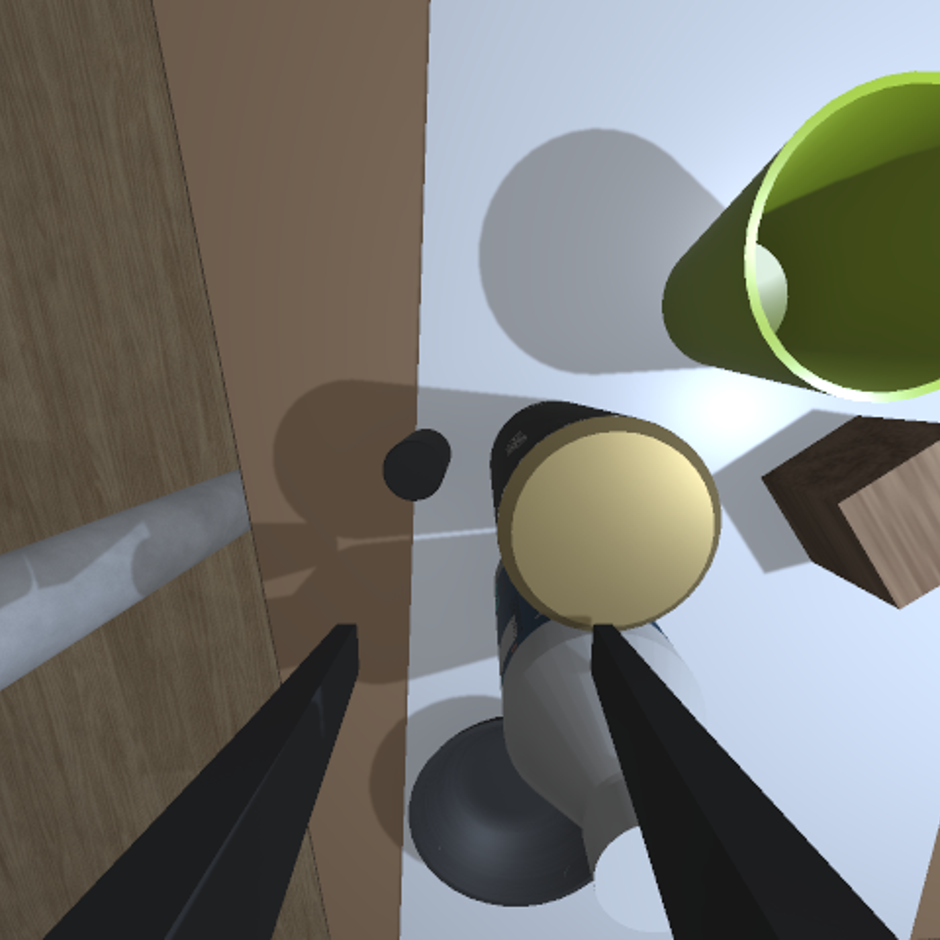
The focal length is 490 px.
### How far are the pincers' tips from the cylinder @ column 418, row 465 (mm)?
Approximately 88 mm.

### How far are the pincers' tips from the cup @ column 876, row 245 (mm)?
Approximately 216 mm.

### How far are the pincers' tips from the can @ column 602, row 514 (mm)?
Approximately 53 mm.

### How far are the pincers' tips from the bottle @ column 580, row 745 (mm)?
Approximately 38 mm.

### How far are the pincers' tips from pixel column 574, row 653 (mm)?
Approximately 32 mm.

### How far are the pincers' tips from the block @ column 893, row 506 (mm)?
Approximately 189 mm.

